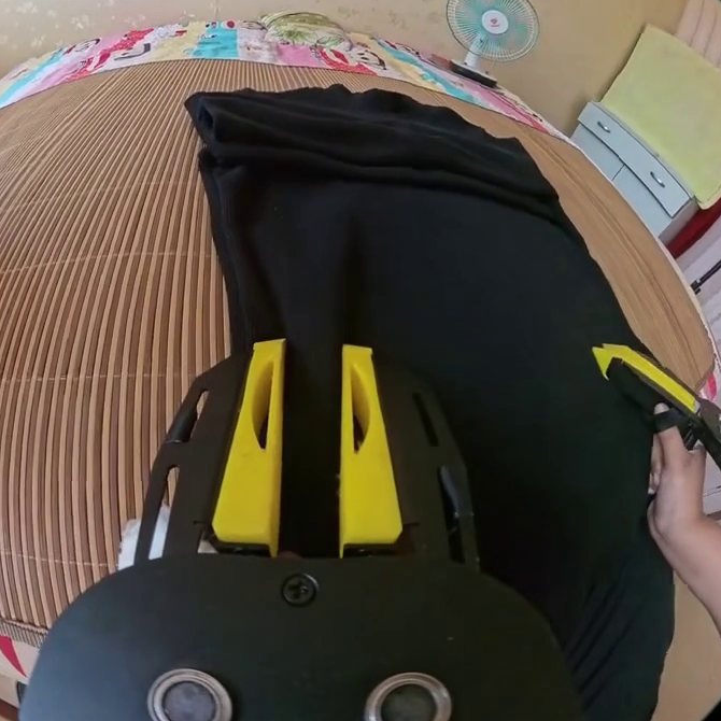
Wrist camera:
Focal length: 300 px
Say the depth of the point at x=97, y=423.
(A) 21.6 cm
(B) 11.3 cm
B
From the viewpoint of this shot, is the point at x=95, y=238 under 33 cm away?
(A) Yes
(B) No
A
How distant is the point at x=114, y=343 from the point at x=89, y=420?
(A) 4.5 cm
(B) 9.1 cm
A
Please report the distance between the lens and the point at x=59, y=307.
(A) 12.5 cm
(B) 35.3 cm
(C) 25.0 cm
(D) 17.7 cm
A
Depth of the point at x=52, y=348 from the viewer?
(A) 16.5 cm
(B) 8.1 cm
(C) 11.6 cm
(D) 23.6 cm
C
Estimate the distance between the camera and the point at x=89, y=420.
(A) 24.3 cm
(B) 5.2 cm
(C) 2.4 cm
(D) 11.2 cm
D
